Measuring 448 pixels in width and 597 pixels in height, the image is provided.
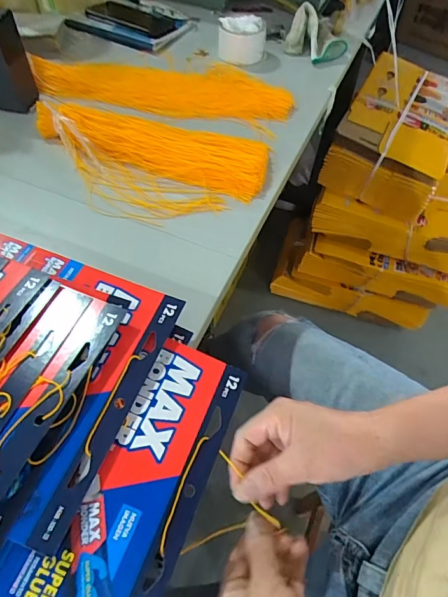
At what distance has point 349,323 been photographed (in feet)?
4.485

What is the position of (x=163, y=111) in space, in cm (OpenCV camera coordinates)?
(-9.4, -29.0, 62.9)

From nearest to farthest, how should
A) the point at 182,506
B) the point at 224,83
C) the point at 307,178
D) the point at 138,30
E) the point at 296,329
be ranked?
the point at 182,506 → the point at 296,329 → the point at 224,83 → the point at 138,30 → the point at 307,178

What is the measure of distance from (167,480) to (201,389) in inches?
3.12

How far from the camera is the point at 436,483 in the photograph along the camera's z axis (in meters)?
0.383

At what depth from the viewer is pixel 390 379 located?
0.498 m

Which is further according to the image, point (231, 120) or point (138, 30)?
point (138, 30)

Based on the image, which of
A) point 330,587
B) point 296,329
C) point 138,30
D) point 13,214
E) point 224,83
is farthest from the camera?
point 138,30

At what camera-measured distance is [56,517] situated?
0.290 metres

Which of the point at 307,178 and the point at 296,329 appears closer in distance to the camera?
the point at 296,329

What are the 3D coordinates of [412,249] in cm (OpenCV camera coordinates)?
(48.5, -12.7, 104.4)

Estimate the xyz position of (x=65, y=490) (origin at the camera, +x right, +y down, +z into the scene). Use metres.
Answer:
(-0.117, 0.142, 0.299)

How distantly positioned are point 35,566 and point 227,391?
7.42 inches

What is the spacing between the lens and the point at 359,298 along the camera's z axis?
119.9 cm

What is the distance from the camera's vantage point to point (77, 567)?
28.3 centimetres

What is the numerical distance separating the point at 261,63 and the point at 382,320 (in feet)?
2.719

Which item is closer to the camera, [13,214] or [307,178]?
[13,214]

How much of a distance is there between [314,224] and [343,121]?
10.11 inches

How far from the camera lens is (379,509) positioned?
386 mm

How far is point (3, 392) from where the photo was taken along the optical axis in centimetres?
32.1

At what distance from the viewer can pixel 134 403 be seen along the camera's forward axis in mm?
344

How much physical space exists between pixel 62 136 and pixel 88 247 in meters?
0.192

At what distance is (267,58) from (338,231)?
482 millimetres
